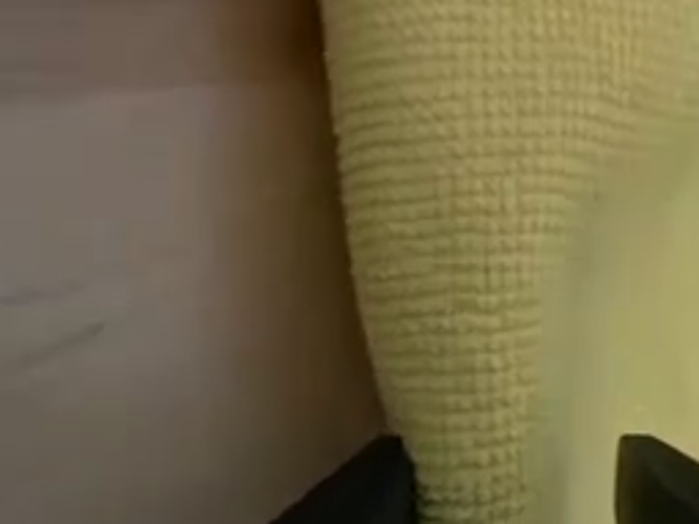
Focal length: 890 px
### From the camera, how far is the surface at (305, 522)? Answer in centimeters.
7.8

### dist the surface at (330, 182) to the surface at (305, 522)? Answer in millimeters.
43

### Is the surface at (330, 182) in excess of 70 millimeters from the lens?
yep

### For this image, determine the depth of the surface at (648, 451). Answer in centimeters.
9.3

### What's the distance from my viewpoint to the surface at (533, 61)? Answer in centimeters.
10.2

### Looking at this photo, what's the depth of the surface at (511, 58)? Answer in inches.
4.0

